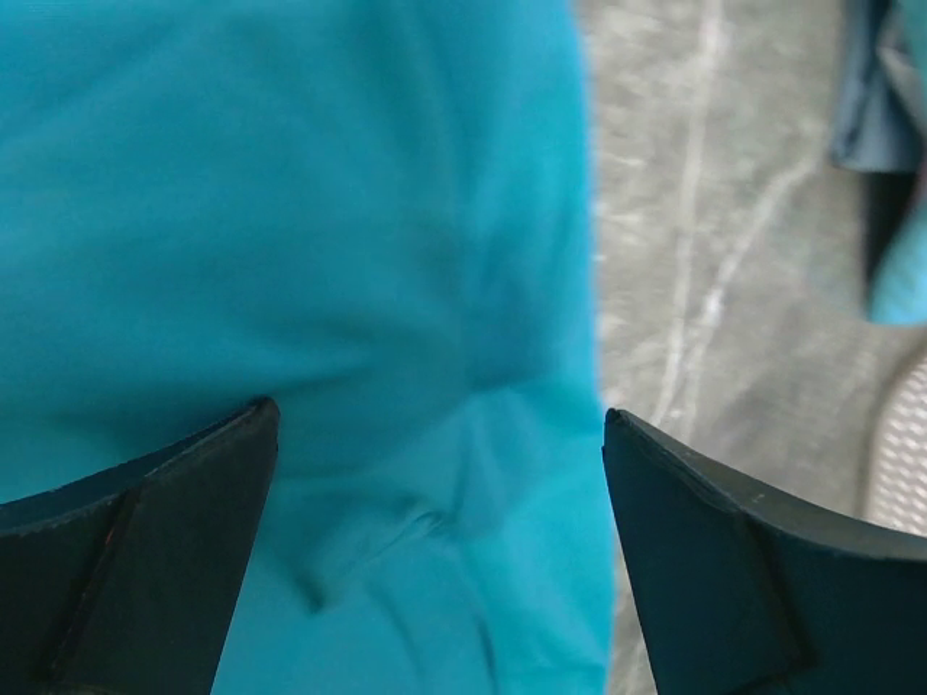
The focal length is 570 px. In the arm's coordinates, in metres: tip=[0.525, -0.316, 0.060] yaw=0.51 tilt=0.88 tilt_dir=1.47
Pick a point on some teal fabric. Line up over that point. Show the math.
Teal fabric: at (313, 203)
Spot straight below the gripper: (389, 394)
Error right in the picture ≈ -0.022 m
Error up in the picture ≈ 0.056 m
Picture right, in the arm's axes = (cos(yaw), sin(yaw)) = (cos(0.51), sin(0.51)) = (0.873, 0.488)
Picture up, in the arm's axes = (-sin(yaw), cos(yaw)) = (-0.488, 0.873)
Move = error right · picture right + error up · picture up = -0.022 · (0.873, 0.488) + 0.056 · (-0.488, 0.873) = (-0.047, 0.038) m
New position = tip + move = (0.525, -0.316) + (-0.047, 0.038) = (0.478, -0.278) m
Length of the move = √((-0.047)² + 0.038²) = 0.060 m
Lined up before moving (within 0.02 m)? 0.060 ≥ 0.02, so no
